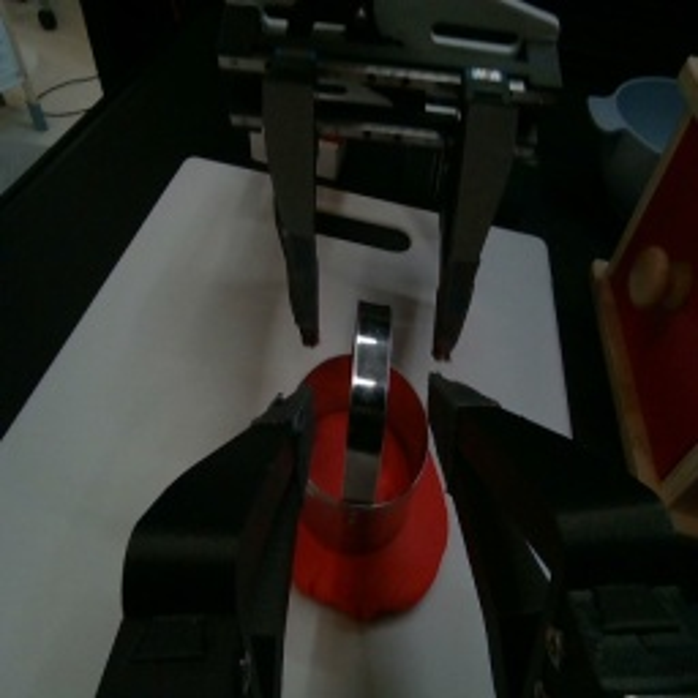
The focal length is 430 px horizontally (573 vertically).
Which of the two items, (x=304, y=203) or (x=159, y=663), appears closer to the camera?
(x=159, y=663)

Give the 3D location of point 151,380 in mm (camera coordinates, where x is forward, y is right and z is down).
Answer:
(235, -108, 13)

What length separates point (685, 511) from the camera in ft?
0.682

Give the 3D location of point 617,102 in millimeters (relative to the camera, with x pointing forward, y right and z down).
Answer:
(371, 238, -163)

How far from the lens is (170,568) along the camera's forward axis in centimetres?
7.0

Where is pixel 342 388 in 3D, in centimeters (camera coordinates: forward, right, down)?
(20.1, -0.2, 1.4)

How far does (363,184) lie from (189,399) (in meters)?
0.200

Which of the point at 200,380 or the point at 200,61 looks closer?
the point at 200,380

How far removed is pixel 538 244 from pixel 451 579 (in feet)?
0.716

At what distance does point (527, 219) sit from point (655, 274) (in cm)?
13.1

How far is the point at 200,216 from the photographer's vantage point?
316mm

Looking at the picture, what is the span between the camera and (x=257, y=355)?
0.815 feet

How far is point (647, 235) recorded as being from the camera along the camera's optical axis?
26.1 centimetres

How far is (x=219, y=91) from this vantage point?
431mm

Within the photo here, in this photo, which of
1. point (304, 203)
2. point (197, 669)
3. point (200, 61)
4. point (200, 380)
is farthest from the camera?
point (200, 61)

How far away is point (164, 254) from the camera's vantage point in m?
0.291

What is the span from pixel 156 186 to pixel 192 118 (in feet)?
0.299

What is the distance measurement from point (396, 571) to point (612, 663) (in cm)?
12.2

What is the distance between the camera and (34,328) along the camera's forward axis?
25.0cm

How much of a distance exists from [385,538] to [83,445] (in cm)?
15.3

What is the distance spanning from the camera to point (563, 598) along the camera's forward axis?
0.071 m

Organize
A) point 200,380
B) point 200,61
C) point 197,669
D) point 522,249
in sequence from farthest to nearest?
point 200,61 → point 522,249 → point 200,380 → point 197,669
